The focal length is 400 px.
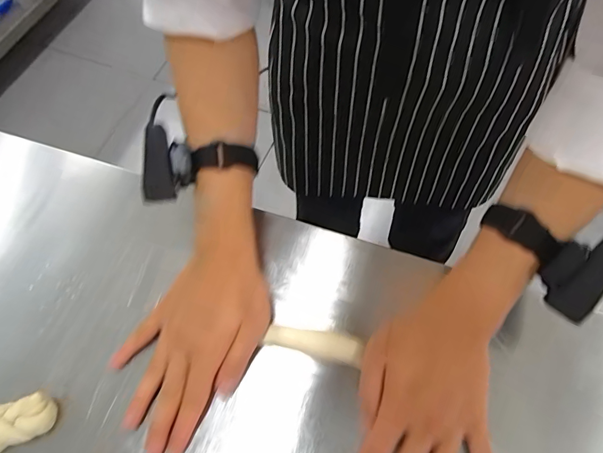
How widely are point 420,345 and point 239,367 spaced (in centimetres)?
15.8

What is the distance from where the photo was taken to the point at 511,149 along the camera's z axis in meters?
0.650

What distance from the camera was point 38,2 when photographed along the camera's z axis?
4.989 ft

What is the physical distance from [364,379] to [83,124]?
1.603 m

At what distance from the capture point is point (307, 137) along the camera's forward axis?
684 millimetres

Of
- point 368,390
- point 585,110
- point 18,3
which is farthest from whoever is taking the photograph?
point 18,3

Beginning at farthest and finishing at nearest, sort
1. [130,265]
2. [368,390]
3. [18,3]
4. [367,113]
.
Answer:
[18,3]
[367,113]
[130,265]
[368,390]

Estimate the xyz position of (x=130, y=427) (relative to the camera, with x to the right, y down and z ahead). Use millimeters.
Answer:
(-148, 174, 348)

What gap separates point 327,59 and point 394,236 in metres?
0.605

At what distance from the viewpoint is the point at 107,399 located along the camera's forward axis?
14.26 inches

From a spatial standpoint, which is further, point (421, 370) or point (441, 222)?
point (441, 222)

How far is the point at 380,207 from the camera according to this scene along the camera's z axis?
104.3cm

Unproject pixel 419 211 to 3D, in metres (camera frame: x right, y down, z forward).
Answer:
(0.242, -0.030, 0.817)

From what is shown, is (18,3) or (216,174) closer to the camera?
(216,174)

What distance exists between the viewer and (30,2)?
1478 millimetres

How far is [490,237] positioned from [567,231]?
0.054 metres

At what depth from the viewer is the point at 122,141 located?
1.477 meters

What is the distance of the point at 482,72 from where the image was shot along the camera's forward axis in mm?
525

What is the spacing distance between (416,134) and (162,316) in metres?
0.486

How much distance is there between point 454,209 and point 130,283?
23.80 inches

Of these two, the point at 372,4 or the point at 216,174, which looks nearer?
the point at 216,174

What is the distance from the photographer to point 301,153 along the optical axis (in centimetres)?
71.5

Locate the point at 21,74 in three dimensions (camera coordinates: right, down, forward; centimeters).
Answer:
(-102.0, -55.1, 148.7)
